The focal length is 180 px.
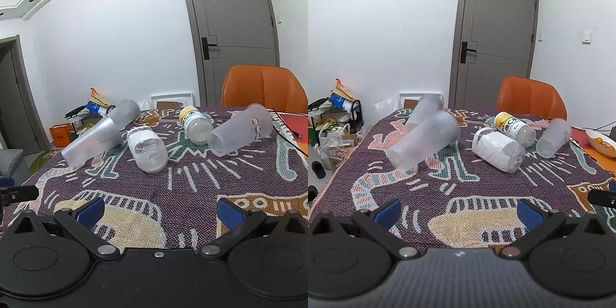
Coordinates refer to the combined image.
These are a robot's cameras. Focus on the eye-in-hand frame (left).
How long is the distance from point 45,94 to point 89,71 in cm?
89.8

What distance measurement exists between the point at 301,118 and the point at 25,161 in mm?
1999

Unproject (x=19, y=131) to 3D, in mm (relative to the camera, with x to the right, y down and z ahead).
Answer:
(-2365, -402, 2426)

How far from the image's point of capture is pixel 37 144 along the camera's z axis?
8.398 feet

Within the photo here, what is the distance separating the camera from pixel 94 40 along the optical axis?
1678 millimetres

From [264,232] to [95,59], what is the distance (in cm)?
222.8

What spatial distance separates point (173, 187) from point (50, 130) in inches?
109.38

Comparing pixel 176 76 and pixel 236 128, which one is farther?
pixel 176 76

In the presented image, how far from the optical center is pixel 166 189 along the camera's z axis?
0.966 ft

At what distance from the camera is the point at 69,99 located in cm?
217.3

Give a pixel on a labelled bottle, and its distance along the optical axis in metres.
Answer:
(148, 151), 0.318 metres

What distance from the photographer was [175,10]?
1.330 m

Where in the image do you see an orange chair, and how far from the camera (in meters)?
[264, 88], 0.730 meters

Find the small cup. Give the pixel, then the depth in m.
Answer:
(241, 129), 0.324 m

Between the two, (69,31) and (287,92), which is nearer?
(287,92)

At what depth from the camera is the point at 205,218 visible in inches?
8.90

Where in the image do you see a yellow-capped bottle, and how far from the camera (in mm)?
(194, 124), 384 mm

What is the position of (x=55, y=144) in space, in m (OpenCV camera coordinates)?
(-1.590, -0.156, 2.545)

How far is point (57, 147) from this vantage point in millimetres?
2541

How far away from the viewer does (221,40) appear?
1.362 m
